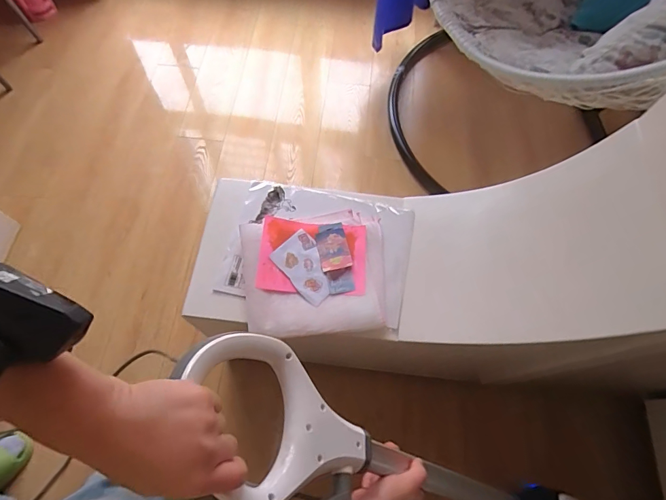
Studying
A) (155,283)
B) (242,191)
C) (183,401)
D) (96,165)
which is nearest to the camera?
(183,401)

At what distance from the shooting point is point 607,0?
926 millimetres

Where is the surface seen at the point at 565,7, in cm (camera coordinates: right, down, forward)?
(57.8, -60.6, 98.0)

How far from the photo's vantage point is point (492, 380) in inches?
39.50

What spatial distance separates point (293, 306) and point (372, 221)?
0.780ft

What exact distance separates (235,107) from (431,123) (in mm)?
814

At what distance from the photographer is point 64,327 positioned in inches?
9.51

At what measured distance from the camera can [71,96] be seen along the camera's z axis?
1.510m

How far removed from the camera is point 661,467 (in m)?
0.914

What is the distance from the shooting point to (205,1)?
5.440ft

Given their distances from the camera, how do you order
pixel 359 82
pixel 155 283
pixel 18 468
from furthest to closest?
pixel 359 82, pixel 155 283, pixel 18 468

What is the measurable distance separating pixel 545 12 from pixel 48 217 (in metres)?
1.511

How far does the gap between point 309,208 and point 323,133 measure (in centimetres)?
65.3

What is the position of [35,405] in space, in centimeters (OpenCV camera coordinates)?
(-19.2, 10.0, 25.4)

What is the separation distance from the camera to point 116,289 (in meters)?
1.145

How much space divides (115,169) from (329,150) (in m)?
0.742

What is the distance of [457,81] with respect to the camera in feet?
5.182

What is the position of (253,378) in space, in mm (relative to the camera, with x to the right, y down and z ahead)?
(-228, 367, 1122)

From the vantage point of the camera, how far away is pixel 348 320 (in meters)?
0.725

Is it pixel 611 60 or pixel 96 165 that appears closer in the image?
pixel 611 60

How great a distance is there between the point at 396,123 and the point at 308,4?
69.4cm

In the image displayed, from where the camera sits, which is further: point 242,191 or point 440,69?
point 440,69

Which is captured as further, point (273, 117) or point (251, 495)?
point (273, 117)
